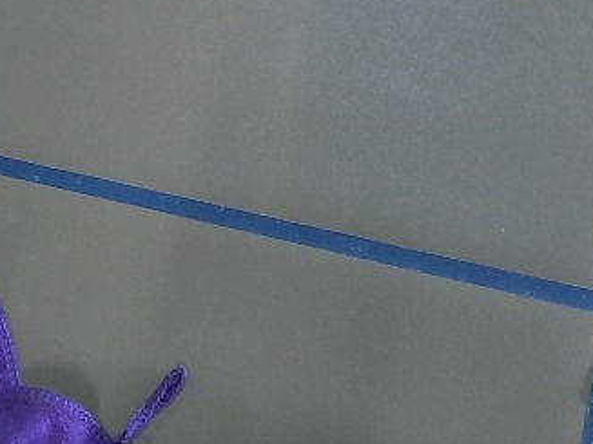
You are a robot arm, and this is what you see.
30cm: is the spot at (133, 278) farther than that from the camera?
Answer: Yes.
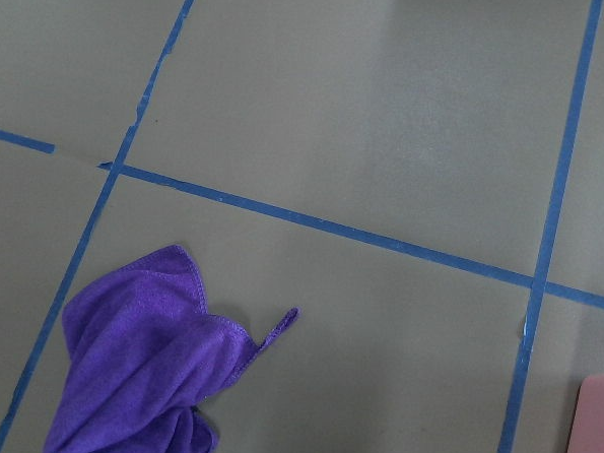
80cm: is the spot at (188, 336) farther than that from the camera?
Answer: No.
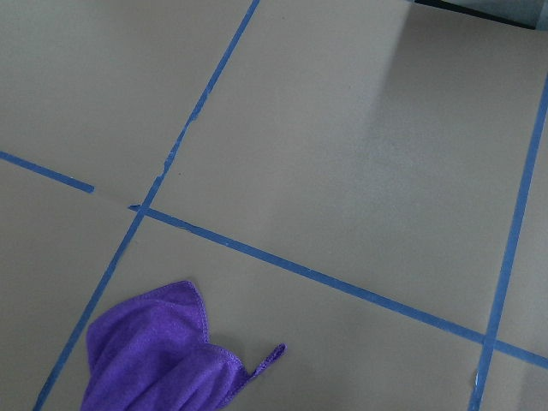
82cm: is the spot at (454, 239) farther than that from the camera?
Answer: No.
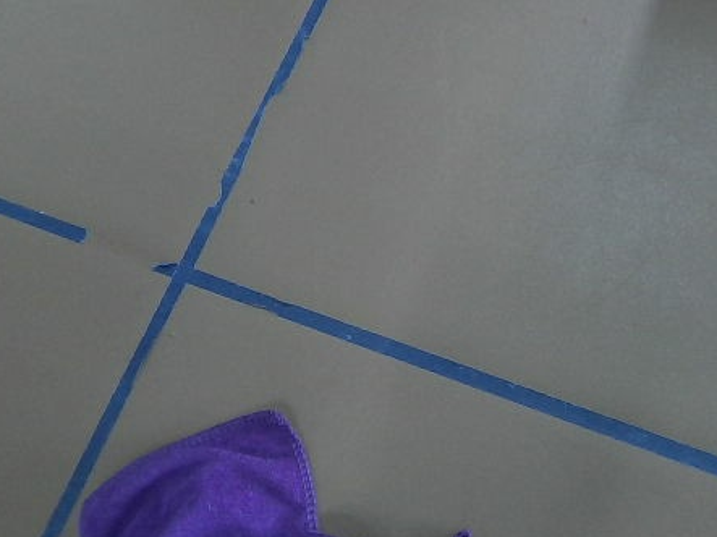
82cm: is the spot at (687, 117) farther than that from the camera?
Answer: No.
